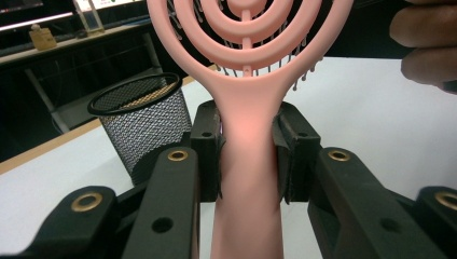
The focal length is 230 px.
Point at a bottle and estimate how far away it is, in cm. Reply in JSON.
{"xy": [42, 37], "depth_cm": 100.5}
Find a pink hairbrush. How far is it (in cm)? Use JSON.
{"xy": [248, 95], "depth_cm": 8.1}
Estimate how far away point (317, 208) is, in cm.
7.2
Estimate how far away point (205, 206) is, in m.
0.213
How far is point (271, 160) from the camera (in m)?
0.079
